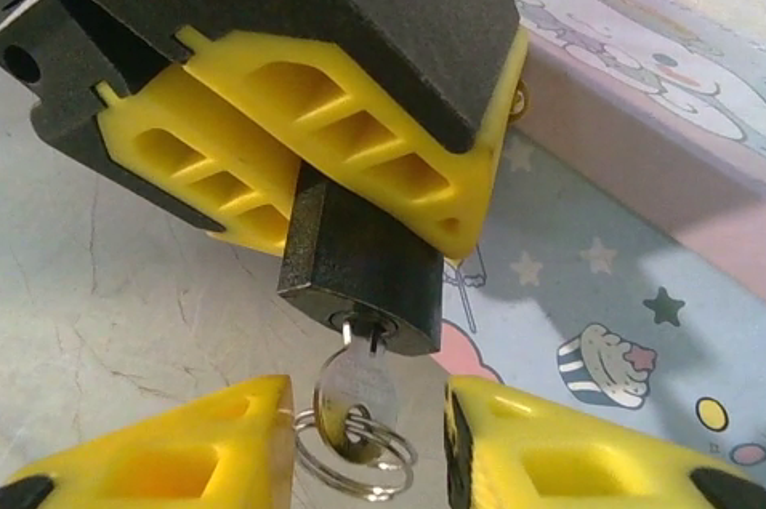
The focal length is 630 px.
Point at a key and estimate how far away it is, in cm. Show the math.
Pixel: (354, 384)
Opposite edges: (343, 458), (375, 321)
Span in pixels = √((375 − 343)² + (458 − 321)²) = 141 px
Physical span ≈ 2.0 cm
Distance from the camera = focal length × physical span / span in pixels = 630 × 2.0 / 141 = 8.9 cm
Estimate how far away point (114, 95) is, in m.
0.084
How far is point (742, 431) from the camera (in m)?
0.107
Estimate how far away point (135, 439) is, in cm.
7.2
